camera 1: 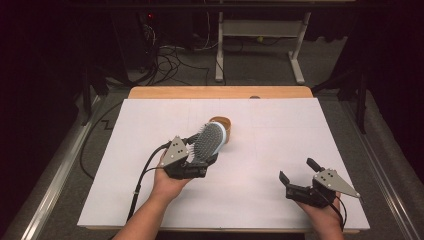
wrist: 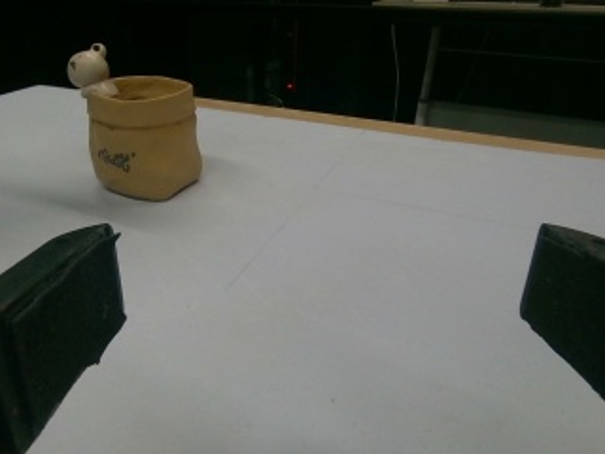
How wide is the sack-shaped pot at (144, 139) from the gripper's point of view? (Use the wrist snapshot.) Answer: around 8.0 centimetres
